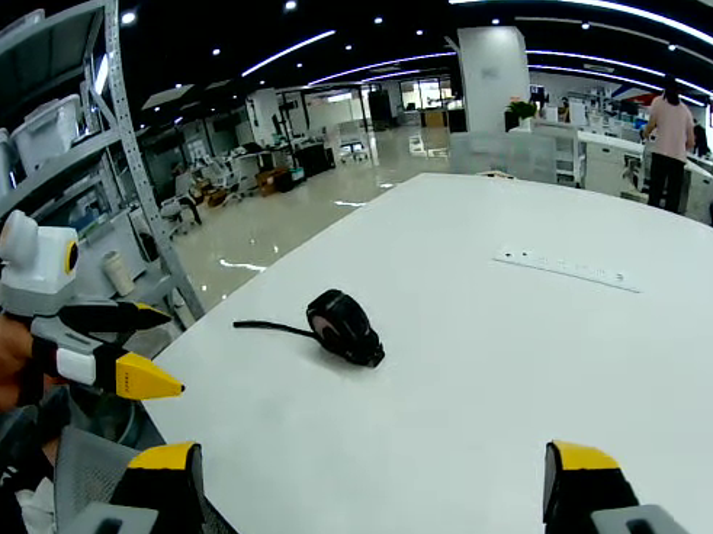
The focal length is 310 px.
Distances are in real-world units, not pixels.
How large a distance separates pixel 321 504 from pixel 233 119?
7.034 meters

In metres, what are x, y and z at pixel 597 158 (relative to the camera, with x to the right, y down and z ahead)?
(2.263, -1.135, 2.148)

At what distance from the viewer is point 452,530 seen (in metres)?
0.179

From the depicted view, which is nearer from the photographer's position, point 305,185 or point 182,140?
point 305,185

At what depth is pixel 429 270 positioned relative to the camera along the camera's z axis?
54.5 centimetres

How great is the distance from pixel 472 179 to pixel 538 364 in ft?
2.839

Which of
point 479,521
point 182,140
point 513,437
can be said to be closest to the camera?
point 479,521

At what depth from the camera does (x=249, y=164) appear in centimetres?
492.6

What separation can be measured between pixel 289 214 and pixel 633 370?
365.4 centimetres

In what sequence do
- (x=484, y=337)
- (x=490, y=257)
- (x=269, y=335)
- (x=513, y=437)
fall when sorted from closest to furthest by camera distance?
(x=513, y=437) → (x=484, y=337) → (x=269, y=335) → (x=490, y=257)

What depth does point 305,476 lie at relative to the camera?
0.835 ft

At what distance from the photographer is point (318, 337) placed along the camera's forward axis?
1.336 ft

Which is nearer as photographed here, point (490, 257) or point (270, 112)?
point (490, 257)

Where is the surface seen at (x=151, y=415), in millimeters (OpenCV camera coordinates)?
(-323, 215, 355)

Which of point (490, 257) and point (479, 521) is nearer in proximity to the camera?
point (479, 521)

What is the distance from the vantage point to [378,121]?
5715 millimetres

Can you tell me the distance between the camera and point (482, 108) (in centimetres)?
488.0

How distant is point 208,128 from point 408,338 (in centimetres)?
680.1

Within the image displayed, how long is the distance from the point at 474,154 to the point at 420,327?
0.947 metres

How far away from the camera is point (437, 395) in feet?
1.030

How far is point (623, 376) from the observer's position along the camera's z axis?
253 millimetres

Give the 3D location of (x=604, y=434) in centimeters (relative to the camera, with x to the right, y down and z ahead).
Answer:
(25.9, 16.8, 20.5)

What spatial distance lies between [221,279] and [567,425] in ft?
8.884
